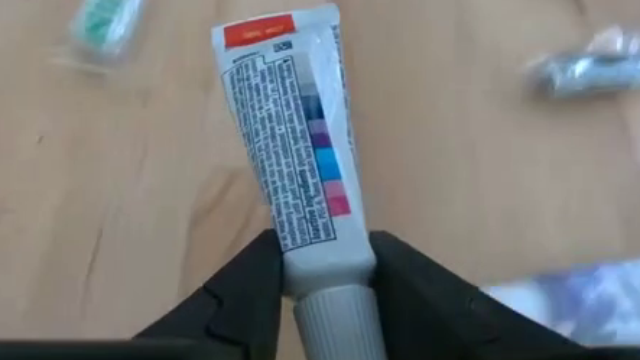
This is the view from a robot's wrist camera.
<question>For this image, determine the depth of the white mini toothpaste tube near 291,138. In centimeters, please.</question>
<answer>10.3 centimeters from the camera.</answer>
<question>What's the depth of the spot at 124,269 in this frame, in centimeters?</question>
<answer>Somewhere near 15.1 centimeters.</answer>
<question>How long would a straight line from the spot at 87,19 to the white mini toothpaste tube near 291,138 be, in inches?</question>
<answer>Around 5.4 inches, point to point.</answer>
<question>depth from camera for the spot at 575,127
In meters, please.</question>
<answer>The spot at 575,127 sits about 0.211 meters away.</answer>
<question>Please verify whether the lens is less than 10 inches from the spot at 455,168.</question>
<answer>yep</answer>
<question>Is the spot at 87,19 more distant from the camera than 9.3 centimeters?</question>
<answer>yep</answer>
